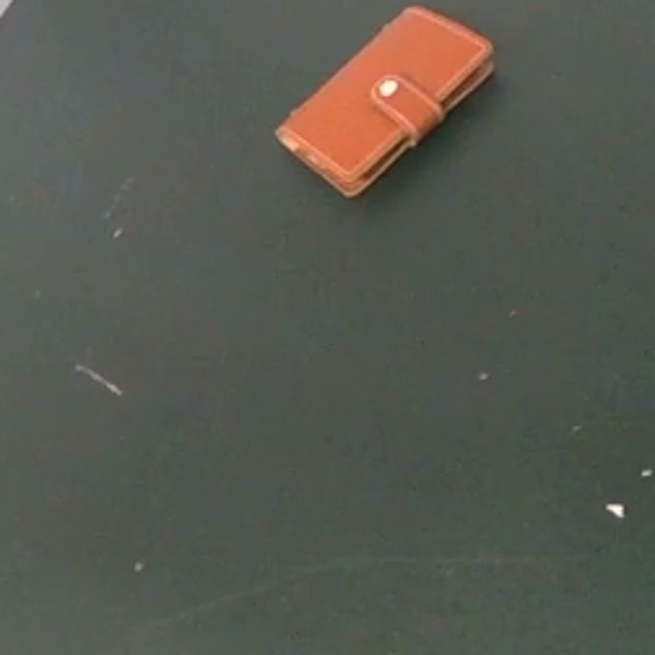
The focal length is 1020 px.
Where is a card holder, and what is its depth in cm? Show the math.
Position in the image: (388, 97)
Opposite edges: (312, 167), (463, 28)
Apparent size = sqrt((463 - 312)**2 + (167 - 28)**2) = 205 px
Physical size ~ 10.8 cm
Depth = focal length * physical size / apparent size = 1020 * 10.8 / 205 = 53.7 cm
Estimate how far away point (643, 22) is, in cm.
50.3
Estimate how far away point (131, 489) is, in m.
0.495
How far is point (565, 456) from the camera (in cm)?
39.5
